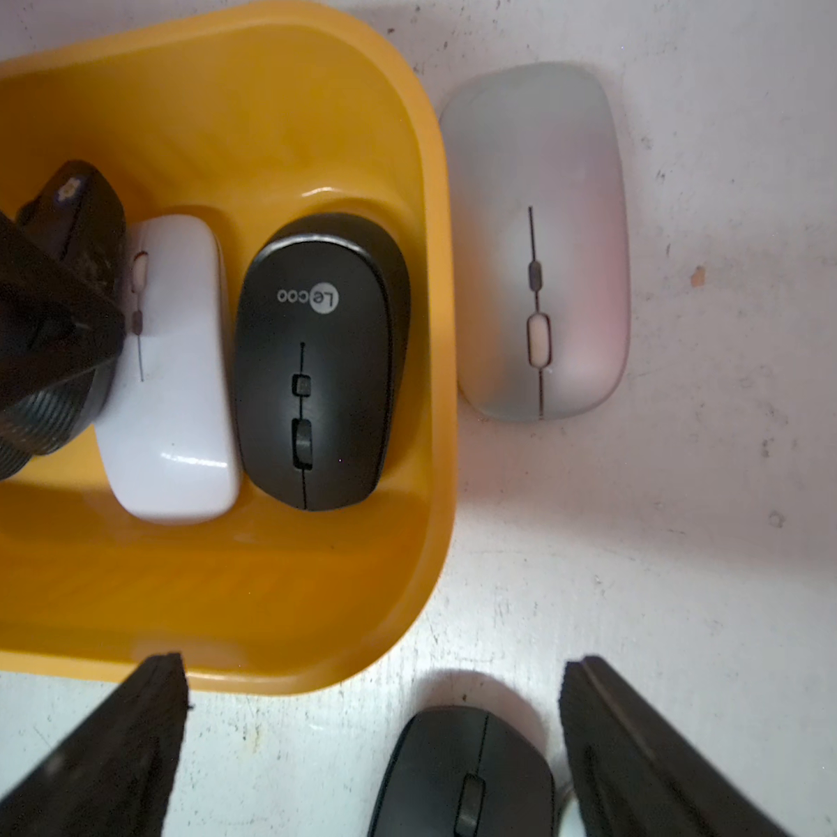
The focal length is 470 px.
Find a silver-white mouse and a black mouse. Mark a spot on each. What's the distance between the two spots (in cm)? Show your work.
Silver-white mouse: pixel (528, 123), depth ≈ 15.6 cm
Black mouse: pixel (323, 300), depth ≈ 15.3 cm
Offset across the image ≈ 8.8 cm
Depth offset = 15.6 - 15.3 = 0.3 cm
Straight-line distance = √(offset across the image² + depth offset²) = √(8.8² + 0.3²) = 8.8 cm
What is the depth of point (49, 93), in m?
0.143
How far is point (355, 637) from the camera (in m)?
0.127
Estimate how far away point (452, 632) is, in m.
0.175
